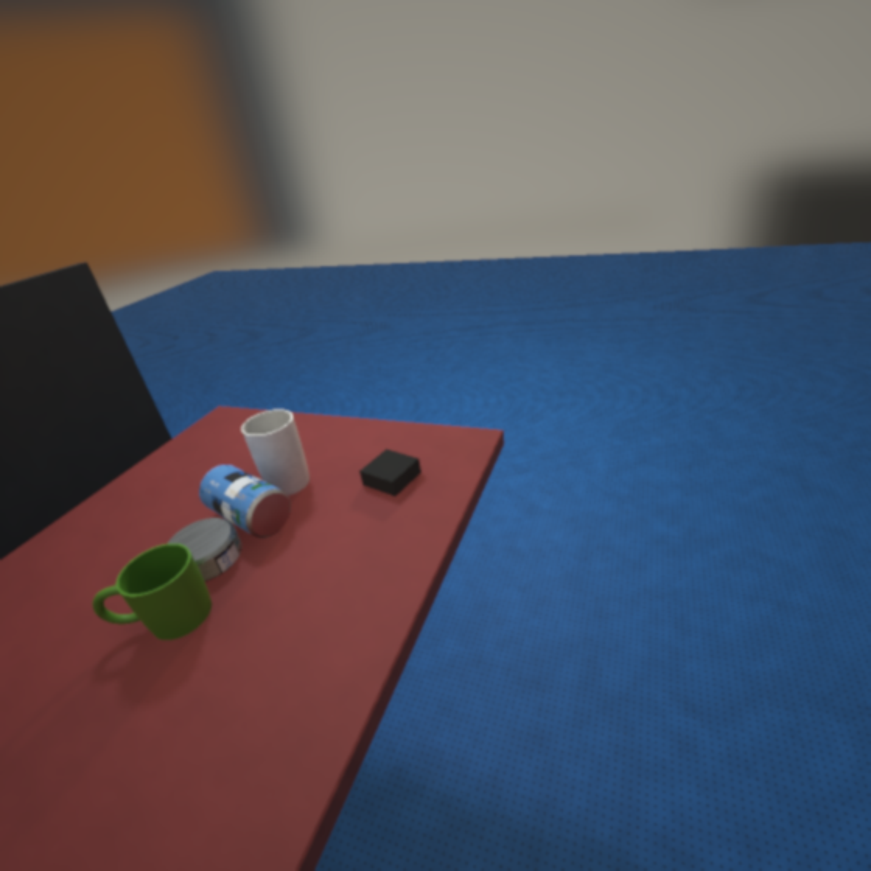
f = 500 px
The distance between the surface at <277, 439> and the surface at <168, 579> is 8.3 inches.
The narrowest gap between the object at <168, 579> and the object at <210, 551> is 0.3 inches.
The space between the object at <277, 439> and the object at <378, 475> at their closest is 3.4 inches.
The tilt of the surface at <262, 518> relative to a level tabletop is 90 deg.
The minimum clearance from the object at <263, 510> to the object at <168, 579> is 3.0 inches.
